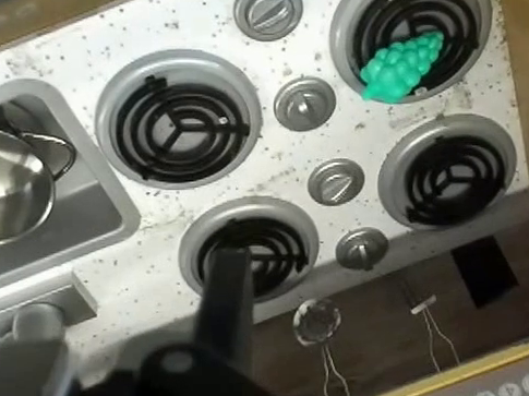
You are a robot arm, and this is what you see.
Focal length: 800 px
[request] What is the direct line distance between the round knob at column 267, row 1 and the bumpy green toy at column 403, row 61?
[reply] The 3D distance between the round knob at column 267, row 1 and the bumpy green toy at column 403, row 61 comes to 11.2 cm.
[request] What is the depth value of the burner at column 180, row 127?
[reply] The z-distance from the camera to the burner at column 180, row 127 is 65.2 cm.
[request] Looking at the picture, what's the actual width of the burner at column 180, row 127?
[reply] The physical width of the burner at column 180, row 127 comes out to 10.6 cm.
